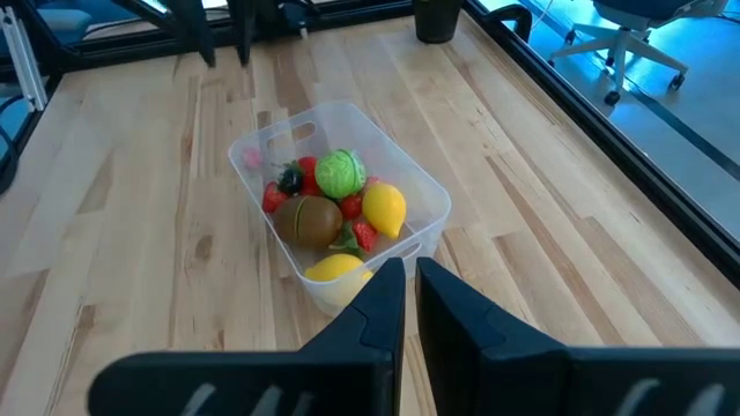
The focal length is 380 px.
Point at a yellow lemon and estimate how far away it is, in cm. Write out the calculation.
Pixel: (384, 201)
Edges: (376, 229), (392, 185)
Span in pixels = √((392 − 376)² + (229 − 185)²) = 47 px
Actual span ≈ 4.1 cm
Distance = focal length × actual span ÷ span in pixels = 380 × 4.1 ÷ 47 = 33.1 cm
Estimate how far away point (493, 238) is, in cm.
38.5
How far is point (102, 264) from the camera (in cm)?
38.5
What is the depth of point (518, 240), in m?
0.383
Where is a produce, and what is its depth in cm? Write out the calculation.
Pixel: (306, 218)
Edges: (274, 215), (340, 226)
Span in pixels = √((340 − 274)² + (226 − 215)²) = 67 px
Actual span ≈ 6.6 cm
Distance = focal length × actual span ÷ span in pixels = 380 × 6.6 ÷ 67 = 37.4 cm
